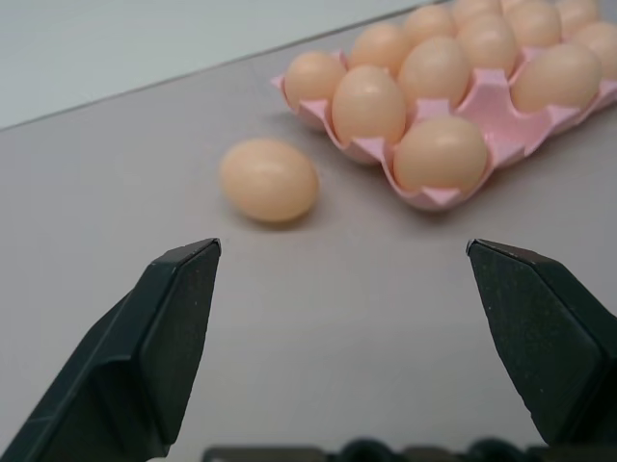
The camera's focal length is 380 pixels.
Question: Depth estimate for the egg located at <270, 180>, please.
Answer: 0.169 m

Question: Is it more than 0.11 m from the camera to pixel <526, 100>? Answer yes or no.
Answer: yes

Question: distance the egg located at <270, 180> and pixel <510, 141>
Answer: 0.130 m

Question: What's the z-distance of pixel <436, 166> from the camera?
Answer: 0.161 m

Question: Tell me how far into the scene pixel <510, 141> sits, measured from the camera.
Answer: 0.199 m

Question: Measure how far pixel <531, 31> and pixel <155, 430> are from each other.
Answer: 0.283 m

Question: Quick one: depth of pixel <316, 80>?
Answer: 0.207 m

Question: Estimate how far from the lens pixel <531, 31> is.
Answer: 0.231 m

